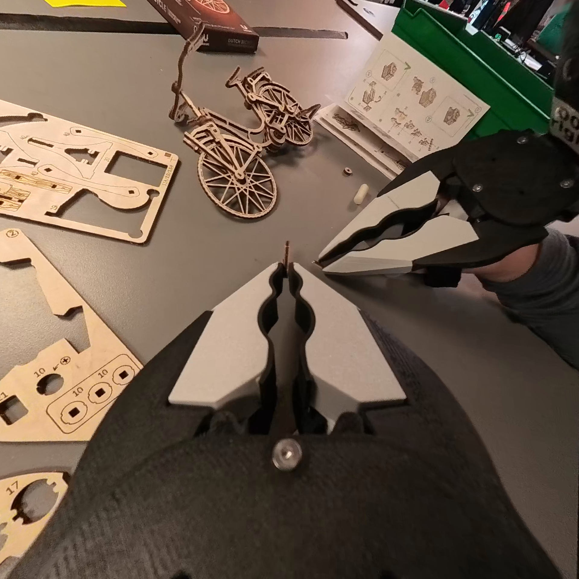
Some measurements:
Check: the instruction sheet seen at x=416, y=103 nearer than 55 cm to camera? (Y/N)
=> Y.
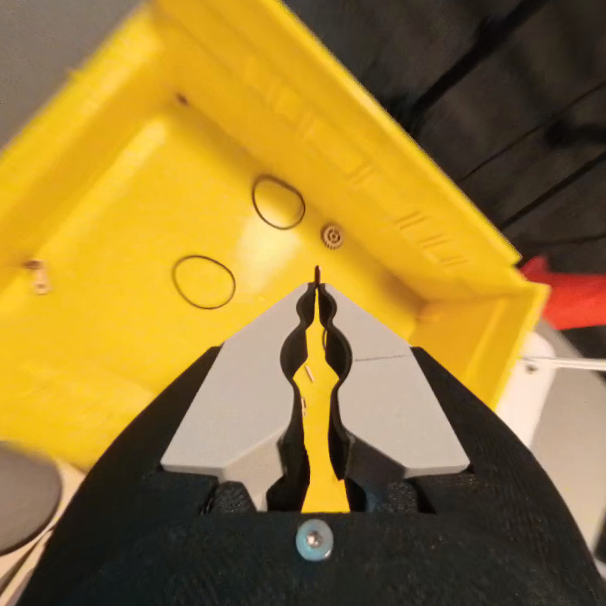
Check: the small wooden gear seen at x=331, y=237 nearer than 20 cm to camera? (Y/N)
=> N.
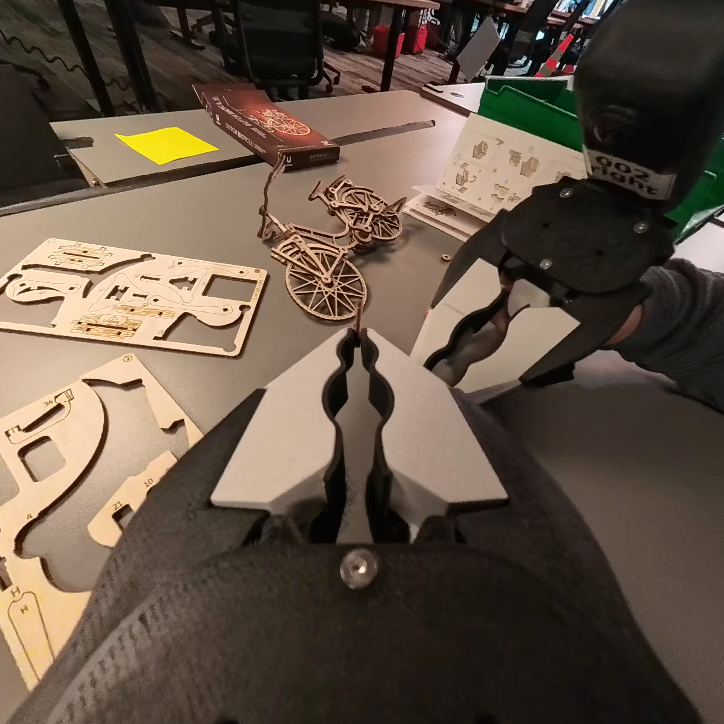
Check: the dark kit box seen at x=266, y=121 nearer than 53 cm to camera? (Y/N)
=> Y.
